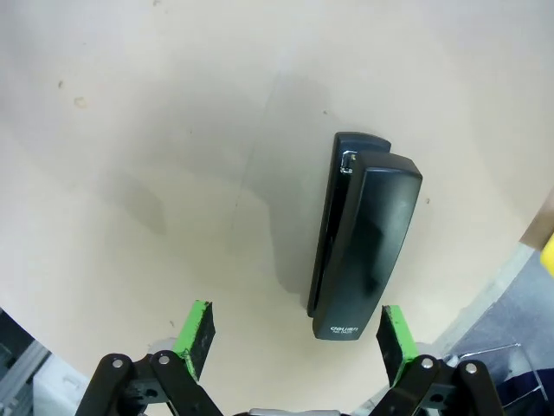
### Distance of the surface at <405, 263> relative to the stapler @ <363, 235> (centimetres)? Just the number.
6.9

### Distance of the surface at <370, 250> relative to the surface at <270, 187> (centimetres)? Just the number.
7.0

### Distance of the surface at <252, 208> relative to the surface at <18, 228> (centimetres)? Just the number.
21.7

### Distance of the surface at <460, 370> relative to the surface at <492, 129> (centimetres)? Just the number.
14.5

